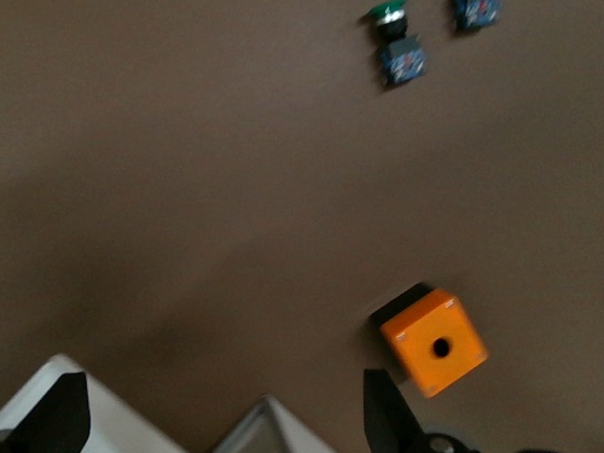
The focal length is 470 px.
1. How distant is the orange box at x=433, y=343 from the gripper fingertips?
Roughly 0.357 m.
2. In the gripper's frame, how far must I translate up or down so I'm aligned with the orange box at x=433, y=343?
Down by 0.108 m.
